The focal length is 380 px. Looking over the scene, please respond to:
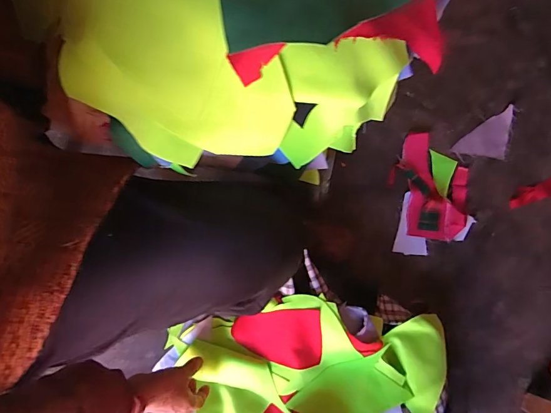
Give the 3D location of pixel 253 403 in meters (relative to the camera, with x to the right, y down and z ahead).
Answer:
(-0.035, 0.319, 0.606)

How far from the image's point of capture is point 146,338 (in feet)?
2.23

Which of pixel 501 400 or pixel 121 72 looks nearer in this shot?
pixel 121 72

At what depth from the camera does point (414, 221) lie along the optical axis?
2.359 feet

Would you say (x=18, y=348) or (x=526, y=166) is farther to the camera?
(x=526, y=166)

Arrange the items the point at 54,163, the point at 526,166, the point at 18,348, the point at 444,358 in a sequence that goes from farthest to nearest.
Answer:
the point at 526,166
the point at 444,358
the point at 54,163
the point at 18,348

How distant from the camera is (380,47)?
261mm

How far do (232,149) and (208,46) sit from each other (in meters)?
0.07

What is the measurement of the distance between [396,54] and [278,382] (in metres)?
0.52

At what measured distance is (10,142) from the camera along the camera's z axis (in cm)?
31.3

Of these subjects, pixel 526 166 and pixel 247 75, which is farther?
pixel 526 166

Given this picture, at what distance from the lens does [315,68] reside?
0.25 meters

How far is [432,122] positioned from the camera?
75.2 cm

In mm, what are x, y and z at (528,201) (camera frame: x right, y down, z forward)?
(494, -9, 733)

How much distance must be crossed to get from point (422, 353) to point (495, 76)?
0.57 m

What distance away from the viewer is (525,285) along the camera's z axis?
2.315 feet

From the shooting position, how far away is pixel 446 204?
0.71 meters

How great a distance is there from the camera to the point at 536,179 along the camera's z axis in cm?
74.3

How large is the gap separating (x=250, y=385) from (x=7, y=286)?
44.5 centimetres

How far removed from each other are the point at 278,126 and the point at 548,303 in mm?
711

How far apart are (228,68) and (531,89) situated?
2.563 ft

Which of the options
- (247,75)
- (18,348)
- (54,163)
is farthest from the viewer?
(54,163)

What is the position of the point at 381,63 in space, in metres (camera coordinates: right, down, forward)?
(0.075, -0.102, 0.267)
